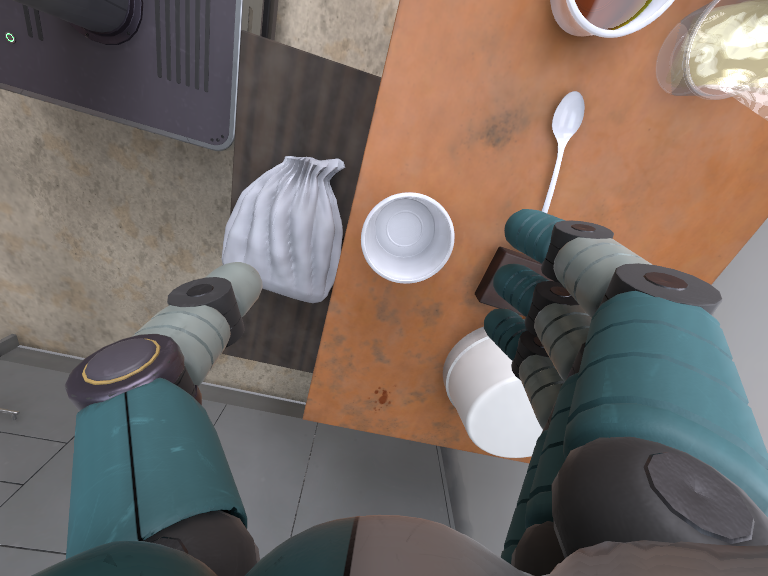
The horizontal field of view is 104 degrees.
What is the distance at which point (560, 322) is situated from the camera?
0.15 m

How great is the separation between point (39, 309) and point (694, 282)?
2067mm

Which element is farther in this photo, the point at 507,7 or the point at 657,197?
the point at 657,197

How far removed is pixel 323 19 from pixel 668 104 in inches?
37.64

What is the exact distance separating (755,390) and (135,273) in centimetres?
186.3

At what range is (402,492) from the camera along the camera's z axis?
1.25 m

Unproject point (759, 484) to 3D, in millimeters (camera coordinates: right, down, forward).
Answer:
(61, 32, 49)

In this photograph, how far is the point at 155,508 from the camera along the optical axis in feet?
0.23

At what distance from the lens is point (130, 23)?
0.69 metres

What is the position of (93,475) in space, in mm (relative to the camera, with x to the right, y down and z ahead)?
(-77, 50, 80)

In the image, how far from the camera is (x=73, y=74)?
73.3cm

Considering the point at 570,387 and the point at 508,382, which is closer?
the point at 570,387

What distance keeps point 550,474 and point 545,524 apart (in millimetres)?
14

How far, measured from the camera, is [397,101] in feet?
1.19

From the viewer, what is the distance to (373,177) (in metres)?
0.40

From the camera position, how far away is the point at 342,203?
2.330 feet

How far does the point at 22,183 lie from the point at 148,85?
84.6 centimetres

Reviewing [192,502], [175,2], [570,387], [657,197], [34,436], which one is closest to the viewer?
[192,502]

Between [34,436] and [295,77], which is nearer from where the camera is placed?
[295,77]

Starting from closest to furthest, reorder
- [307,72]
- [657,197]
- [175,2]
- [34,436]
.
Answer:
[657,197]
[307,72]
[175,2]
[34,436]

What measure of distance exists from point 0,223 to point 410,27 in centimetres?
174.8

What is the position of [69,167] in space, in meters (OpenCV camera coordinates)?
(-1.139, -0.436, 1.085)

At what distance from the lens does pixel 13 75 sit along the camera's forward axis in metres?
0.73
